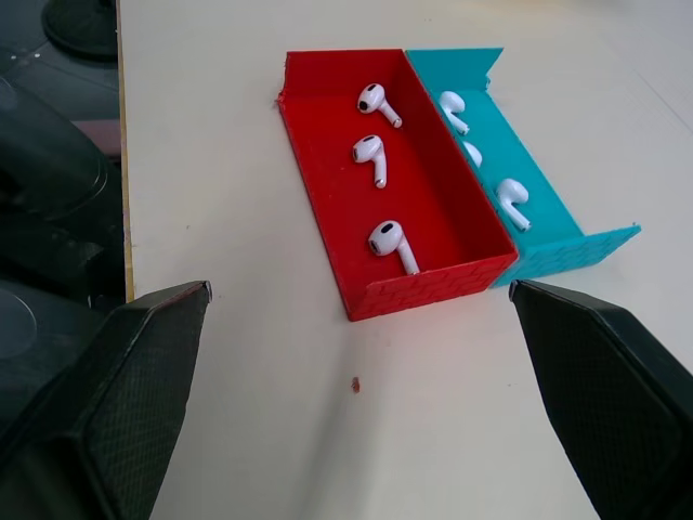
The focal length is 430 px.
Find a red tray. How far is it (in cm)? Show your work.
Position in the image: (462, 248)
Opposite edges: (308, 196), (458, 147)
Apparent size = sqrt((458 - 308)^2 + (196 - 147)^2) = 158 px
Actual size: about 8.8 cm
Distance = focal length * actual size / apparent size = 430 * 8.8 / 158 = 23.9 cm
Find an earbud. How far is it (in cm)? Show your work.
Position in the image: (388, 237)
Opposite edges: (382, 255), (408, 243)
Apparent size = sqrt((408 - 382)^2 + (255 - 243)^2) = 29 px
Actual size: about 1.6 cm
Distance = focal length * actual size / apparent size = 430 * 1.6 / 29 = 23.7 cm
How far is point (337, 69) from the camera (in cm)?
26.3
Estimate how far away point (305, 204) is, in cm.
24.3
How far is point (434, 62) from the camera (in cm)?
28.3
